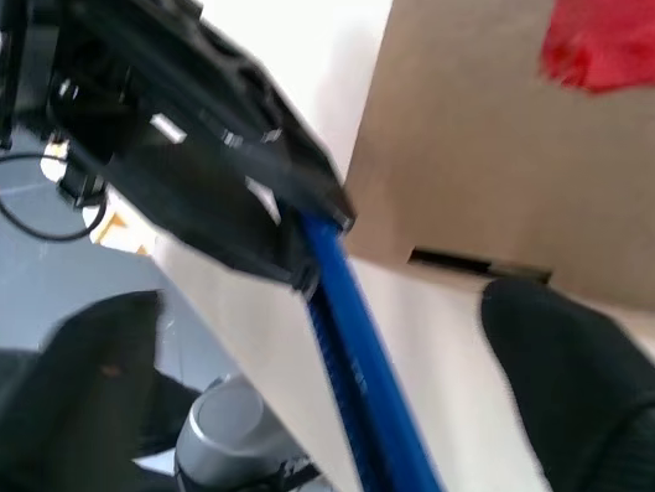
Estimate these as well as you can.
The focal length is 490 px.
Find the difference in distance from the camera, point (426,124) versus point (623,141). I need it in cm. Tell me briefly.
From the camera, point (426,124) is more distant than point (623,141) by 3.2 cm.

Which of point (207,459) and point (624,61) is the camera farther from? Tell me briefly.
Seen from the camera, of point (207,459) and point (624,61) the further one is point (207,459).

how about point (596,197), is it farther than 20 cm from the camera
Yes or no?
no

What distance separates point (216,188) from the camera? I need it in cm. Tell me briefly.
From the lens, point (216,188) is about 11.5 cm away.

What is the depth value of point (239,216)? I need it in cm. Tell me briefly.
Point (239,216) appears at a camera distance of 11.3 cm.

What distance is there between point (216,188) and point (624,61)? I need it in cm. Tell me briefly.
A string stretched from point (216,188) to point (624,61) would measure 9.4 cm.

